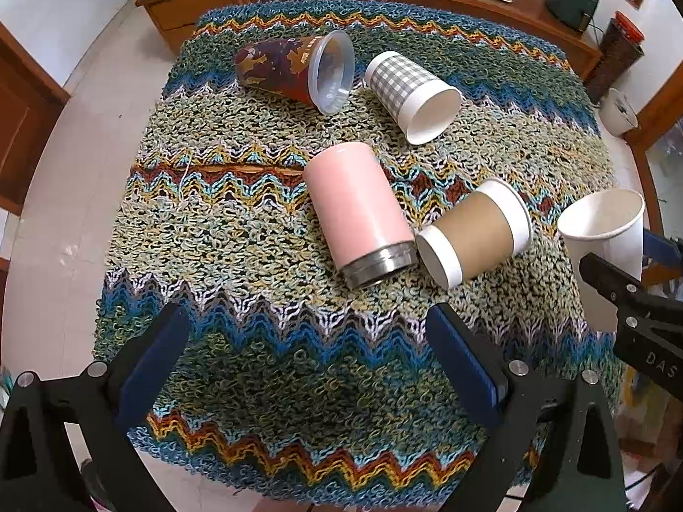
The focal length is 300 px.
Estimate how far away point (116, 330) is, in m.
0.25
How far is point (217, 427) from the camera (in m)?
0.22
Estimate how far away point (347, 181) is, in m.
0.21
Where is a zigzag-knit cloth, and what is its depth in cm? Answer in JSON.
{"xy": [304, 388], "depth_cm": 22.1}
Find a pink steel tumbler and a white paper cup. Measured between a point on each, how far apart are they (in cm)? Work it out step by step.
Pink steel tumbler: pixel (368, 234), depth ≈ 19.2 cm
White paper cup: pixel (422, 104), depth ≈ 21.7 cm
Difference in the image plane ≈ 11.9 cm
Depth difference = 21.7 - 19.2 = 2.5 cm
Total distance = sqrt(difference in the image plane^2 + depth difference^2) = sqrt(11.9^2 + 2.5^2) = 12.2 cm
